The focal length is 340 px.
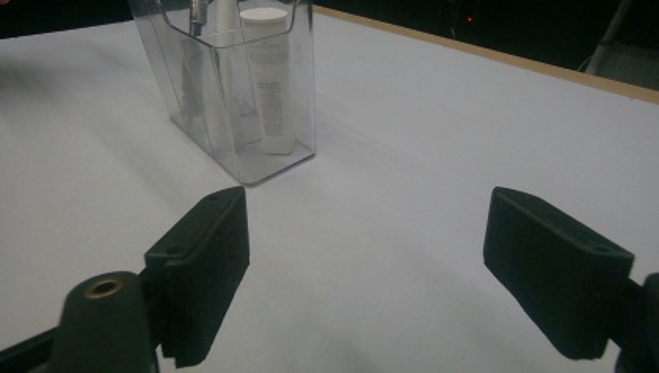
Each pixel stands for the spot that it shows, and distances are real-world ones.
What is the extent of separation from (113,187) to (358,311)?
0.171m

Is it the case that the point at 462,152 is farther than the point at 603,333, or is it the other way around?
the point at 462,152

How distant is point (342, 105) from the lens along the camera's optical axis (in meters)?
0.301

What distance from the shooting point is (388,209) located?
0.200 m

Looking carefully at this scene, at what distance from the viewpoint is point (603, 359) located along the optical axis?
0.124 m

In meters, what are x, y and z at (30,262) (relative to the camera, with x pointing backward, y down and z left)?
(-0.169, 0.038, 0.149)

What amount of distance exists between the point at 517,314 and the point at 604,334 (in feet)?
0.308

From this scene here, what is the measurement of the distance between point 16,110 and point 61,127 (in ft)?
0.203

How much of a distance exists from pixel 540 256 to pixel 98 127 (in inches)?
12.18

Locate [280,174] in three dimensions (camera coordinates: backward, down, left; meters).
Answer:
(-0.225, -0.008, 0.032)

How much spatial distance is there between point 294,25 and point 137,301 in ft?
0.530

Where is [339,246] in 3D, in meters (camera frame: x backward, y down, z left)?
(-0.178, 0.031, -0.005)

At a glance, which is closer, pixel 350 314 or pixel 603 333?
pixel 603 333

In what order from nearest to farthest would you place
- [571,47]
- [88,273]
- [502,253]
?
[502,253], [88,273], [571,47]

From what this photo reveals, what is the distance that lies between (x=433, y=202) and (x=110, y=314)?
0.184 metres

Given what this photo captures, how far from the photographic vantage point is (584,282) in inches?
2.48

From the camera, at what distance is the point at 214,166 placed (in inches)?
9.10

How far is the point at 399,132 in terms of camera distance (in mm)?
268

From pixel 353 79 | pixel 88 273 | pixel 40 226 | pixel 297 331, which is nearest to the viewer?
pixel 297 331

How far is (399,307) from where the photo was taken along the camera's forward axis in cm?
15.1

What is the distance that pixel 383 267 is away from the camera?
0.168m

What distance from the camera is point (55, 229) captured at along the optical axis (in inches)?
7.32

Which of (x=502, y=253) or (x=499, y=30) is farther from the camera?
(x=499, y=30)
